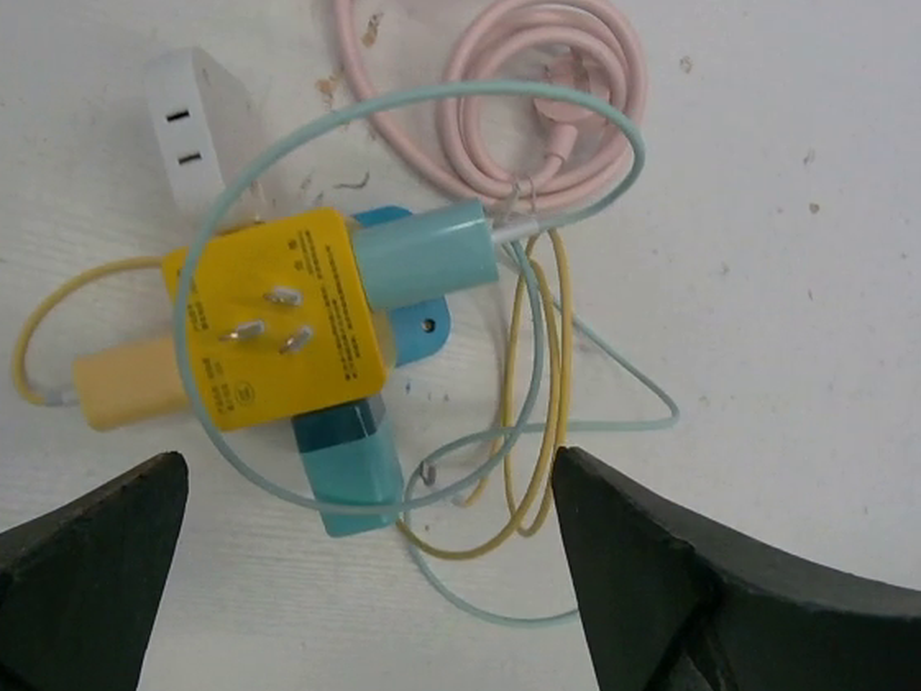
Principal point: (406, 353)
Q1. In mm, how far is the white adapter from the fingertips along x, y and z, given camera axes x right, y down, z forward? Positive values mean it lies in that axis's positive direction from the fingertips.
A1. [-52, -91, 38]

